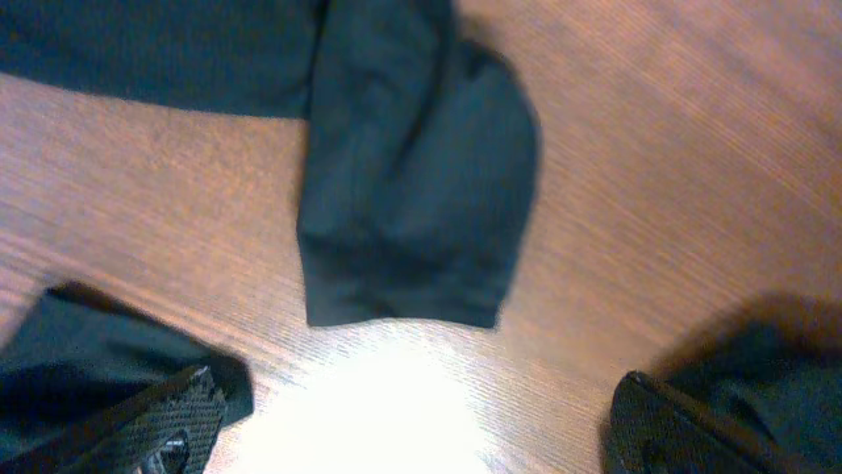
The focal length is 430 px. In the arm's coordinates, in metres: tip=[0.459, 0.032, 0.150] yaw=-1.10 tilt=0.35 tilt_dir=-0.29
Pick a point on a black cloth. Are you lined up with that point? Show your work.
Black cloth: pixel (366, 66)
Spot straight below the gripper: (353, 252)
Offset right in the image ≈ 0.009 m
Offset up in the image ≈ 0.099 m
Image right, in the arm's axes = (cos(yaw), sin(yaw)) = (cos(-1.10), sin(-1.10)) = (0.454, -0.891)
Image up, in the arm's axes = (-sin(yaw), cos(yaw)) = (0.891, 0.454)
Move = offset right · image right + offset up · image up = 0.009 · (0.454, -0.891) + 0.099 · (0.891, 0.454) = (0.092, 0.037) m
New position = tip + move = (0.459, 0.032) + (0.092, 0.037) = (0.551, 0.069) m
Length of the move = √(0.092² + 0.037²) = 0.099 m
Lined up (within 0.02 m)? 0.099 ≥ 0.02, so no
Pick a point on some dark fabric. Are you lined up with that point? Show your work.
Dark fabric: pixel (83, 356)
Spot straight below the gripper: (353, 252)
Offset right in the image ≈ -0.140 m
Offset up in the image ≈ -0.051 m
Image right, in the arm's axes = (cos(yaw), sin(yaw)) = (cos(-1.10), sin(-1.10)) = (0.454, -0.891)
Image up, in the arm's axes = (-sin(yaw), cos(yaw)) = (0.891, 0.454)
Move = offset right · image right + offset up · image up = -0.140 · (0.454, -0.891) + (-0.051) · (0.891, 0.454) = (-0.109, 0.102) m
New position = tip + move = (0.459, 0.032) + (-0.109, 0.102) = (0.350, 0.134) m
Length of the move = √((-0.109)² + 0.102²) = 0.149 m
Lined up (within 0.02 m)? 0.149 ≥ 0.02, so no
